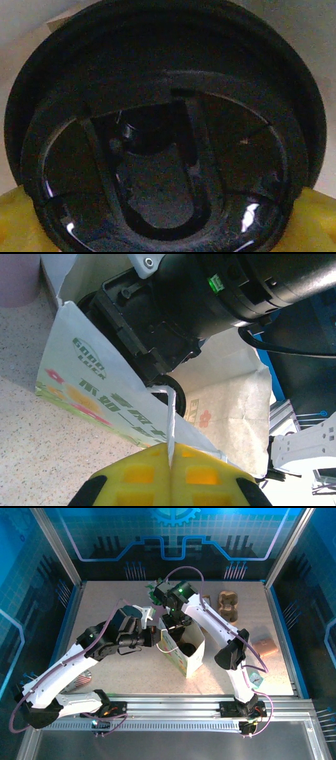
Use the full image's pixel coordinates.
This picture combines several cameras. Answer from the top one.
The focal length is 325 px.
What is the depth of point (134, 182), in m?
0.076
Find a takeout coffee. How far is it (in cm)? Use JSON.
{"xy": [169, 73], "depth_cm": 6.2}
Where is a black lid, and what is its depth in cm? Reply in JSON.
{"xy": [164, 155], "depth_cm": 7.3}
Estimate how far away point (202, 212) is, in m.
0.080
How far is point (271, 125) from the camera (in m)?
0.069
